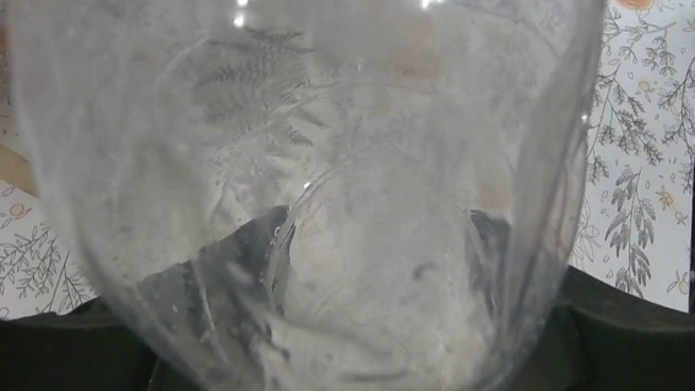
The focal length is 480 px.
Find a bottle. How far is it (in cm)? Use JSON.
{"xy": [303, 81], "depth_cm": 30.8}
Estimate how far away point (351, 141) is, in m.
0.284
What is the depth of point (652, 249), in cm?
33.9
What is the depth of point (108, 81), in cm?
31.6
